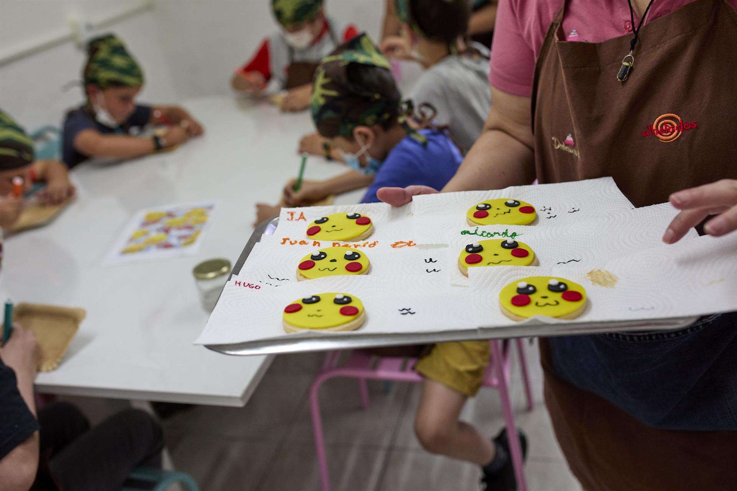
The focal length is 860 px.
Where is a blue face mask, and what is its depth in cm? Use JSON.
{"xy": [357, 163], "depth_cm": 155.6}
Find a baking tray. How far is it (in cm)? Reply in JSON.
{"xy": [419, 338], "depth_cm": 75.0}
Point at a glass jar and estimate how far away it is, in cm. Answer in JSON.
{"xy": [211, 280], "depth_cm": 131.1}
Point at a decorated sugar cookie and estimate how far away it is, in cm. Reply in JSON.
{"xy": [542, 298], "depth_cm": 76.2}
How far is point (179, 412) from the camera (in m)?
2.091
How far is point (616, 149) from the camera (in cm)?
90.4
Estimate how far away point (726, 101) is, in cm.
82.5
